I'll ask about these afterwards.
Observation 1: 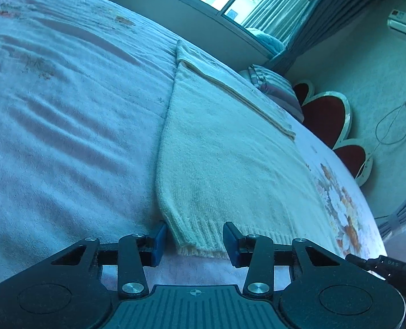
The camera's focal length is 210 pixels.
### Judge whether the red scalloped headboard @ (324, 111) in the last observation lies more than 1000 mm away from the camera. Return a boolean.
True

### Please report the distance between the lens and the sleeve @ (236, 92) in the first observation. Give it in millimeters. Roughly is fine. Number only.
502

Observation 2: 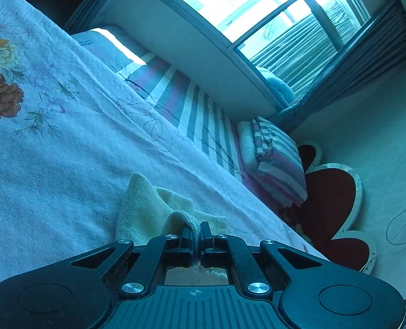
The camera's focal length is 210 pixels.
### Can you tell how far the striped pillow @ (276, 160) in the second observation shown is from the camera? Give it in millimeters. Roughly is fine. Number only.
1322

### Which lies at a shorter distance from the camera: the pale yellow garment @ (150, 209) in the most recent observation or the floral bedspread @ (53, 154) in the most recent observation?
floral bedspread

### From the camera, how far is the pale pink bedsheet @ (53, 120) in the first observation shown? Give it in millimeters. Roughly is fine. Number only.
153

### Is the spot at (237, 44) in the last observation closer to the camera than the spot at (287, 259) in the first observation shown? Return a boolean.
False

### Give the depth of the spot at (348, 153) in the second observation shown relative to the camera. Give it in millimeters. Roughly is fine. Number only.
1585

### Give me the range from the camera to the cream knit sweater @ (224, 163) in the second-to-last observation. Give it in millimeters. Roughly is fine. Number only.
270

